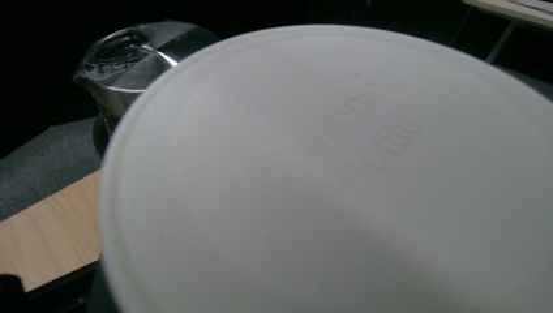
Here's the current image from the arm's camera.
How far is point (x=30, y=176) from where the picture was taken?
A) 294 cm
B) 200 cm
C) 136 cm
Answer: C
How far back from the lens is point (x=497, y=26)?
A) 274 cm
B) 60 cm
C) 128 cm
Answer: C
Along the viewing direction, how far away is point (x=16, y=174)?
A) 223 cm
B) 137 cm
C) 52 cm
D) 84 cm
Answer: B
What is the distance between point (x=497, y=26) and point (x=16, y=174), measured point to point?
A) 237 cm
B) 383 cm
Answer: A
